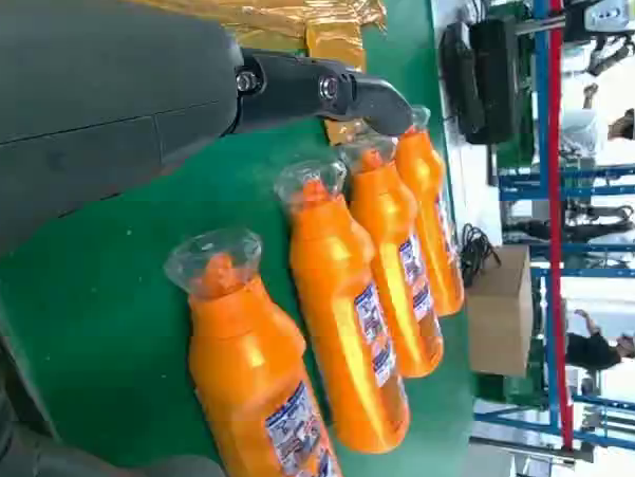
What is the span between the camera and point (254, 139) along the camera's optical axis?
1.185ft

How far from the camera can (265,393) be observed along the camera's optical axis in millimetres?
273

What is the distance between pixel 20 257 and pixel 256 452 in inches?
7.11

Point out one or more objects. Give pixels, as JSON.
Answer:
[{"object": "yellow sheet", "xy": [268, 7]}]

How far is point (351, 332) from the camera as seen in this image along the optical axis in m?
0.390

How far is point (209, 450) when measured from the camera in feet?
1.045

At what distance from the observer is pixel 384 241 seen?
45.2cm

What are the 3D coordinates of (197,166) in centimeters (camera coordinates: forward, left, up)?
(30.4, 8.2, 4.9)

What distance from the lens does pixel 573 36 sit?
3008 millimetres

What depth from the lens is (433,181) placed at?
1.811 ft

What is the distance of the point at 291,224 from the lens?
0.407 meters

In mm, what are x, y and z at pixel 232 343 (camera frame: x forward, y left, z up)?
(268, 51, -62)

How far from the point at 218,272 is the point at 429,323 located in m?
0.337
